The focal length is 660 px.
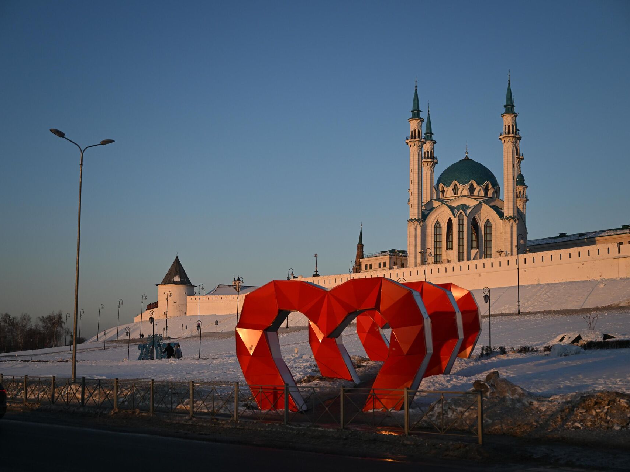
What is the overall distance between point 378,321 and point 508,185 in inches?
2283

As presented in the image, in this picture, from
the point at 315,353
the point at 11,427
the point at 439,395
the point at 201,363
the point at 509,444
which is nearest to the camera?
the point at 509,444

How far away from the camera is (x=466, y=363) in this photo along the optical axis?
2536cm

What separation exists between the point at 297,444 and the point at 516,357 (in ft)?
54.3

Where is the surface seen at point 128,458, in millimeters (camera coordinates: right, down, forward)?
(-3145, 3761, 11132)

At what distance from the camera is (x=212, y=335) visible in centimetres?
7005

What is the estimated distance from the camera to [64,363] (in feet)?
140

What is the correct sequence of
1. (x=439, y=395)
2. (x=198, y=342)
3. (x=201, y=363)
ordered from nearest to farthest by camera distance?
(x=439, y=395)
(x=201, y=363)
(x=198, y=342)

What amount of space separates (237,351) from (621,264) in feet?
172

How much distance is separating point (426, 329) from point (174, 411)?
685cm

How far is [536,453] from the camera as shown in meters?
11.2

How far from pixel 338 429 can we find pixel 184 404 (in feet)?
18.7

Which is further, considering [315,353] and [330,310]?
[315,353]

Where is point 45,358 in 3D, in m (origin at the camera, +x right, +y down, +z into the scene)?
(-23.24, 10.64, 56.92)

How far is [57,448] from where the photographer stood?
40.1ft

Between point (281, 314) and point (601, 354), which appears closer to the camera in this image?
point (281, 314)

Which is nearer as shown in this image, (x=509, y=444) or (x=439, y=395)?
(x=509, y=444)

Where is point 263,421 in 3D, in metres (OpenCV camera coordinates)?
(-1.16, 4.22, 14.94)

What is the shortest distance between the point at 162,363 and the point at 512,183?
2134 inches

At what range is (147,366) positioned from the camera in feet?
109

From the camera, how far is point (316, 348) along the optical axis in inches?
889

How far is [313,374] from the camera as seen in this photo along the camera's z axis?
1015 inches

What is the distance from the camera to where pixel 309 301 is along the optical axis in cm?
1731
